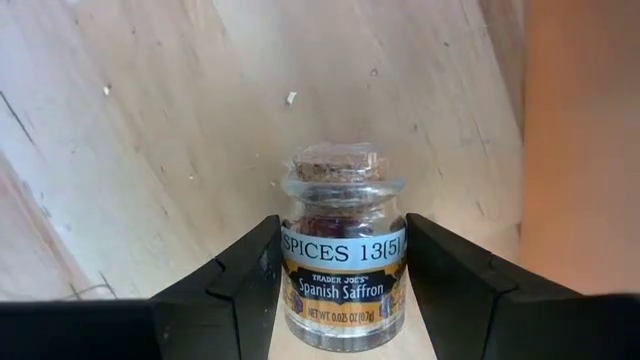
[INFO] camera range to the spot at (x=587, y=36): 95 millimeters
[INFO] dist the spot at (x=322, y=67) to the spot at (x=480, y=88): 51 millimeters
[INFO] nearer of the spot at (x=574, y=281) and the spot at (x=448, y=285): The spot at (x=448, y=285)
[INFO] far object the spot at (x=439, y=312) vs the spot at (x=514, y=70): The spot at (x=514, y=70)
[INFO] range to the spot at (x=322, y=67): 97 millimeters
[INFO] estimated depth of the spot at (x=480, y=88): 104 millimeters
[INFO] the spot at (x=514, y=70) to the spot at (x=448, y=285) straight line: 74 millimeters
